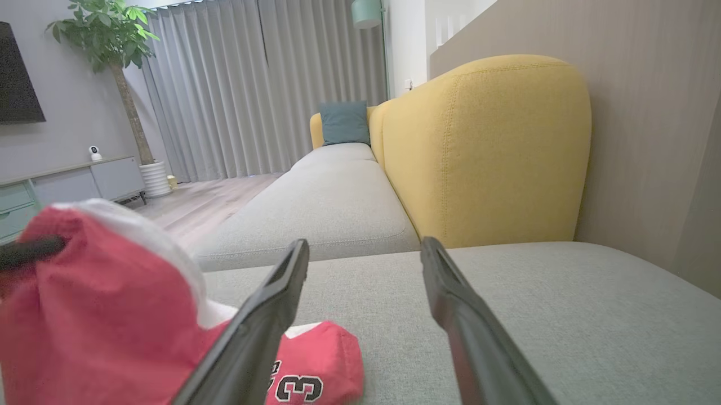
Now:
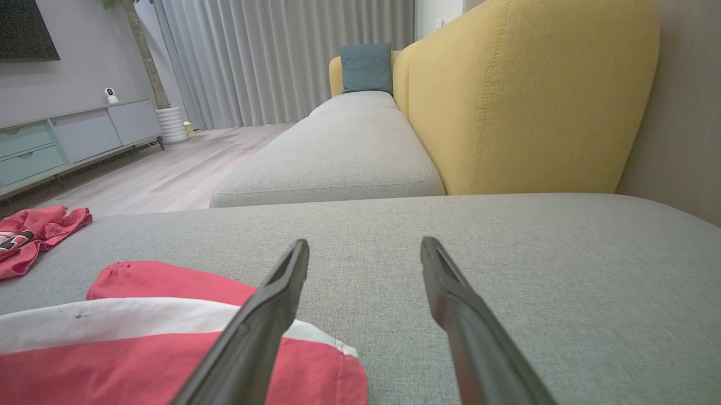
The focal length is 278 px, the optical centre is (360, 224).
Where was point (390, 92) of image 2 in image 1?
[367, 143]
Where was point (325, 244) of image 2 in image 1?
[300, 314]
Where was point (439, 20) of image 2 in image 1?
[408, 81]
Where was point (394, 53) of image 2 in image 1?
[370, 108]
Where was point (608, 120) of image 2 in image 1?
[555, 175]
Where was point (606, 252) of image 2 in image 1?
[558, 307]
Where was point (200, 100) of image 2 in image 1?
[184, 155]
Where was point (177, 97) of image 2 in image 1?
[161, 152]
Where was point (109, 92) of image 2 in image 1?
[93, 150]
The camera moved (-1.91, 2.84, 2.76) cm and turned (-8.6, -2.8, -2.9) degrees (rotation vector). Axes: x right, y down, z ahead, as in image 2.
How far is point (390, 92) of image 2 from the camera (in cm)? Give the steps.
Same point in image 1: (367, 143)
Lens distortion: small
Corrected for the turn = (367, 143) rotated by (8.6, 2.8, 2.9) degrees = (387, 96)
Disparity in y = 96 - 92 = 4 px, too small to triangulate
Depth ≈ 254.0 cm
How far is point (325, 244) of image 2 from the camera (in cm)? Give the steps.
Same point in image 1: (300, 314)
Lens distortion: small
Corrected for the turn = (300, 314) rotated by (8.6, 2.8, 2.9) degrees = (313, 266)
Disparity in y = 266 - 244 = 22 px
Pixels from centre = 266 - 224 = 42 px
Depth = (focal length · move down - pixels from centre · move ahead) / disparity = (278 · 2.84 - 42 · 2.76) / 22 = (789.52 - 115.92) / 22 = 673.6 / 22 = 30.6 cm
